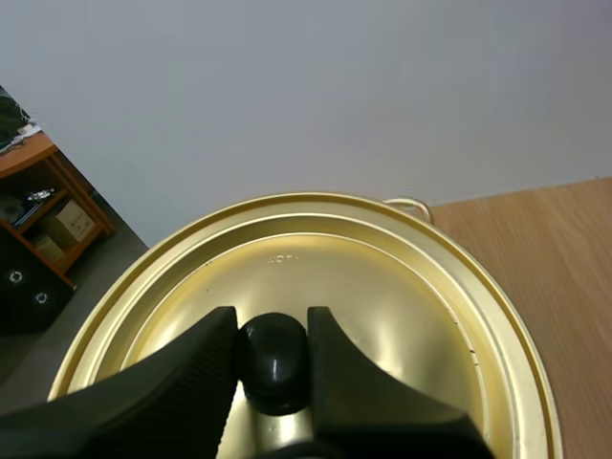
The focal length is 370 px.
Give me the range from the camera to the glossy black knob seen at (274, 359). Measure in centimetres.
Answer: 10.6 centimetres
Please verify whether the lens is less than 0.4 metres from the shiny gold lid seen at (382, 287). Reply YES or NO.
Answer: YES
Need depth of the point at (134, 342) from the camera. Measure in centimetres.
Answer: 15.7 centimetres
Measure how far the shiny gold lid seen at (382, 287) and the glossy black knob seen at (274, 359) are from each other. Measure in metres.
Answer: 0.067 metres
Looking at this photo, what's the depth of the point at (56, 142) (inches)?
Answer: 17.9 inches
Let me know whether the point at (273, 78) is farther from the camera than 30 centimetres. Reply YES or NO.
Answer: YES
